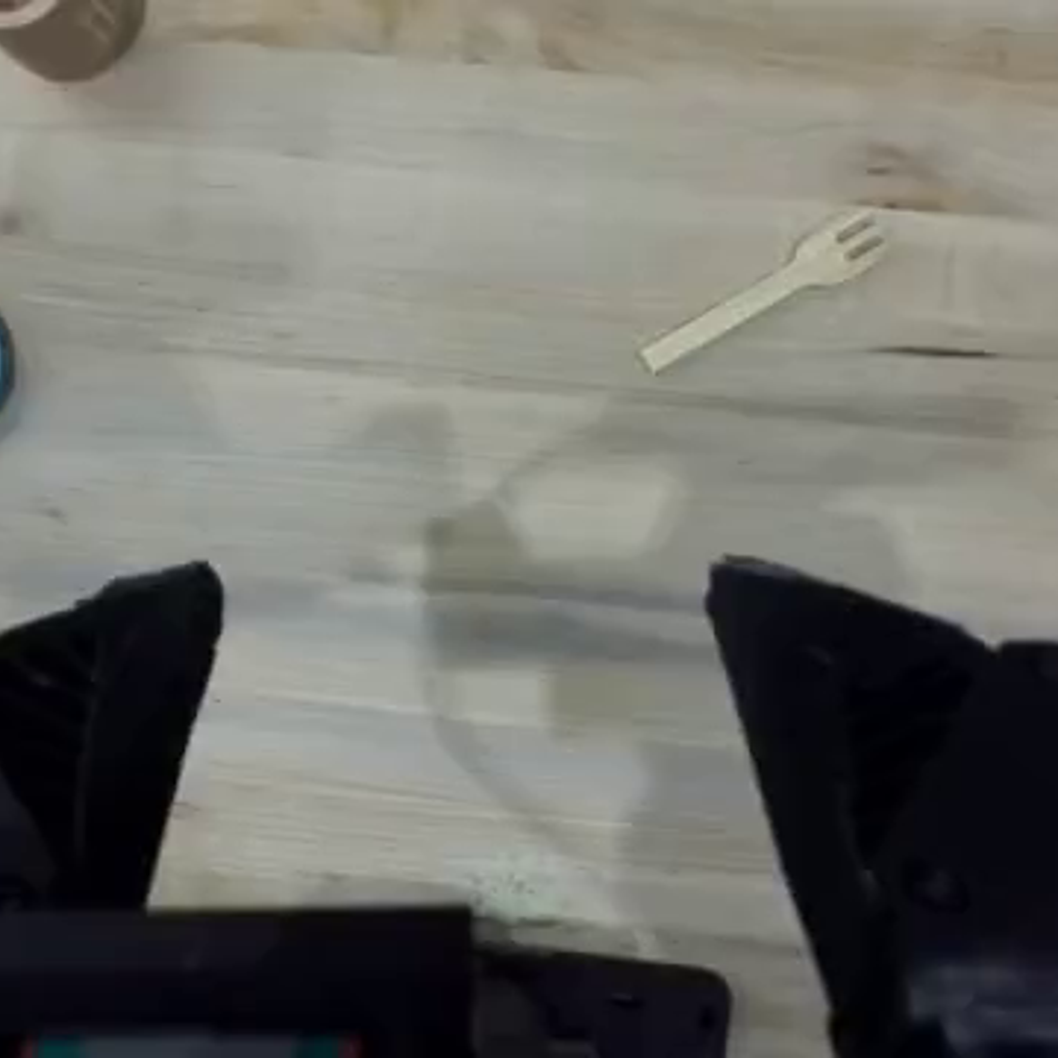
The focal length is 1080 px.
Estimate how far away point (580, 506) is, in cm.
46.8
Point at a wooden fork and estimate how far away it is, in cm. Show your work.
Position in the image: (768, 289)
Edge pixels: (639, 350), (886, 226)
Size in pixels = √((886 - 639)² + (350 - 226)²) = 276 px
Real size ≈ 11.5 cm
Depth = focal length × real size / size in pixels = 1080 × 11.5 / 276 = 45.0 cm
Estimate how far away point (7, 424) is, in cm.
48.0
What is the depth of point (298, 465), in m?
0.474
